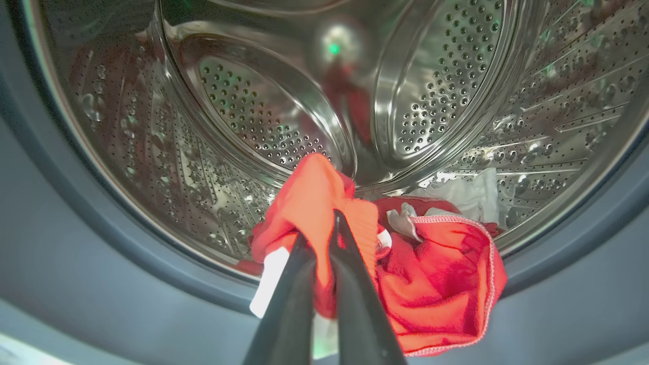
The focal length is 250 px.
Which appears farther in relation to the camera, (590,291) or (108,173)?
(108,173)

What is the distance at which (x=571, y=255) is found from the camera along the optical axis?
0.125 meters

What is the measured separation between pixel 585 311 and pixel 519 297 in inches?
1.26

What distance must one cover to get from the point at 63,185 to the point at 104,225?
32mm

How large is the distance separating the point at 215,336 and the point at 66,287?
0.088 metres

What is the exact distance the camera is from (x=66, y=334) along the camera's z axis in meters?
0.110

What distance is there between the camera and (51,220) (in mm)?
121

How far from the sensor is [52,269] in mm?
114

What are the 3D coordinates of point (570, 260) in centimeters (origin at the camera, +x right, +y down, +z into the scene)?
(13.0, 3.4, 12.5)

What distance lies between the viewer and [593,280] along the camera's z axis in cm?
11.3

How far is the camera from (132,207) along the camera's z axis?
178 millimetres

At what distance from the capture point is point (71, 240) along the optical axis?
0.129 metres

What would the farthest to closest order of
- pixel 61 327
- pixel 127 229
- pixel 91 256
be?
pixel 127 229
pixel 91 256
pixel 61 327

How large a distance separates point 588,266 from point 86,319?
0.838 feet

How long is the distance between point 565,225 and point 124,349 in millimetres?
253

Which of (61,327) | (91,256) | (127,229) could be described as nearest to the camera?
(61,327)

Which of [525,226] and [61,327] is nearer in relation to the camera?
[61,327]

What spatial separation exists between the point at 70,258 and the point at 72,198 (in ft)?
0.119

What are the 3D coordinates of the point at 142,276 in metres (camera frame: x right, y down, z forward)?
(-0.120, 0.053, 0.158)

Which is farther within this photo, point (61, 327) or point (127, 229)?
point (127, 229)

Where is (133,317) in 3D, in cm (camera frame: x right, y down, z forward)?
(-11.3, 7.1, 13.9)

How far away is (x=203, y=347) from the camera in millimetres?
155

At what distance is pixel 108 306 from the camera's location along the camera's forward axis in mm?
131
